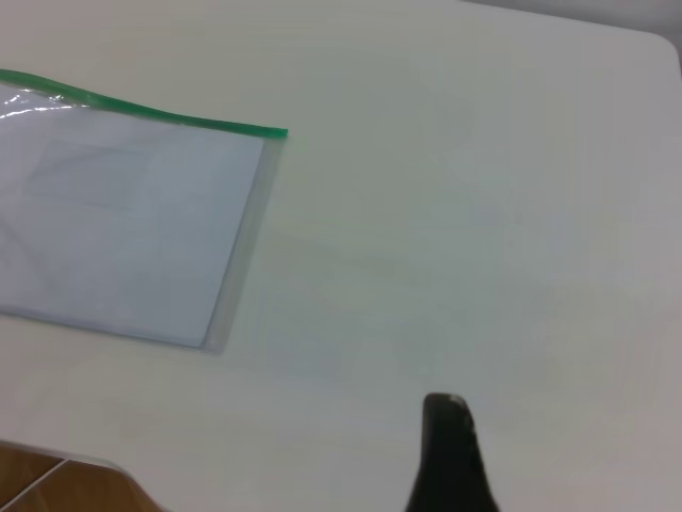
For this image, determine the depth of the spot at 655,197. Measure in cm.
roughly 60.4 centimetres
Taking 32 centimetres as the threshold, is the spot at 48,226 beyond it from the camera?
yes
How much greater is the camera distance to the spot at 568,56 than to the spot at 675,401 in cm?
roughly 19.5 centimetres
